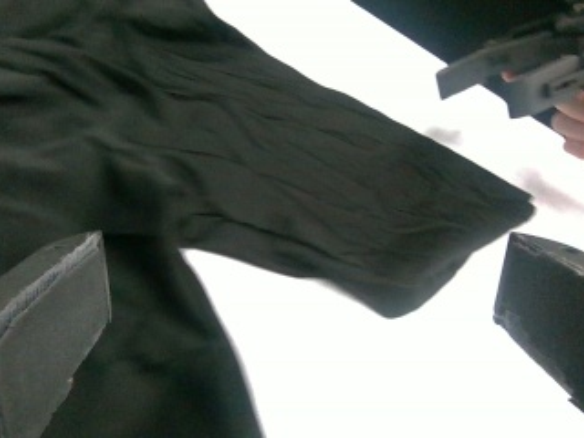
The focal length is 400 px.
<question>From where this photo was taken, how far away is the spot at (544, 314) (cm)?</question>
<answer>7.9</answer>
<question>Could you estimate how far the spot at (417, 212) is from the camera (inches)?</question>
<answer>10.5</answer>
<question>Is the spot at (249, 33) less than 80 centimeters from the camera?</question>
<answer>yes</answer>
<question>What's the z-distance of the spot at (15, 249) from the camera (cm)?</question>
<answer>15.2</answer>
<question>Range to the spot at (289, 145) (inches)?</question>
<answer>10.3</answer>
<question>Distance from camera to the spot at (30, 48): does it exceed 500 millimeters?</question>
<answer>no</answer>
